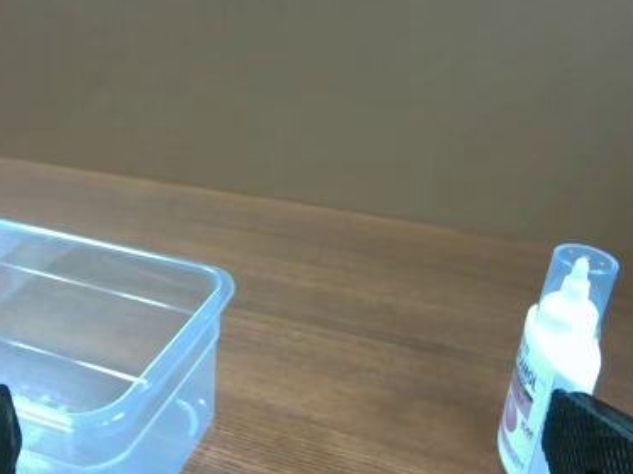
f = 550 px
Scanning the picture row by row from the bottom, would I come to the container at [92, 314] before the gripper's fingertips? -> No.
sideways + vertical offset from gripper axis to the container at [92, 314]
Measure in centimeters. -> Left 13.6 cm, then down 13.9 cm.
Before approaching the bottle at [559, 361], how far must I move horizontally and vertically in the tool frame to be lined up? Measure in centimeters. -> Right 12.7 cm, then down 10.5 cm.
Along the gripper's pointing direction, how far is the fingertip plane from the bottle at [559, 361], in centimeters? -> 14.2 cm.
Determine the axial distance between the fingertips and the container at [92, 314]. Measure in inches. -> 9.0 in.
